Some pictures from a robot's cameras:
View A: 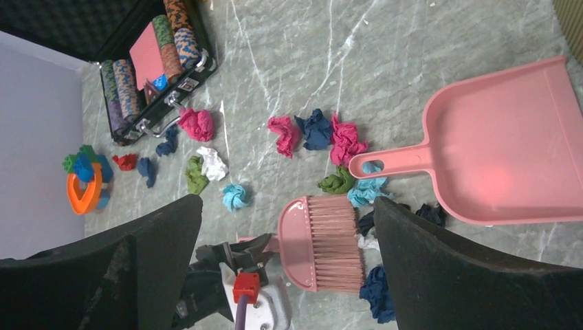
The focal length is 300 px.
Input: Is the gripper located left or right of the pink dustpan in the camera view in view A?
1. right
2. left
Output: 2. left
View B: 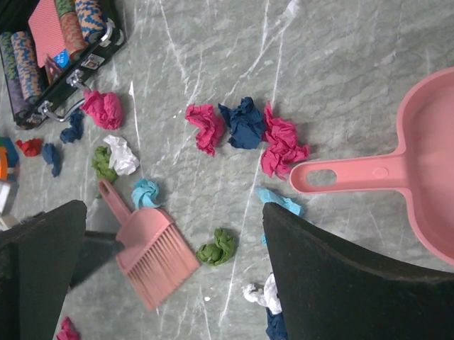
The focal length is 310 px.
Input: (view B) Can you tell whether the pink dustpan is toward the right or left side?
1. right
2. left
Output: 1. right
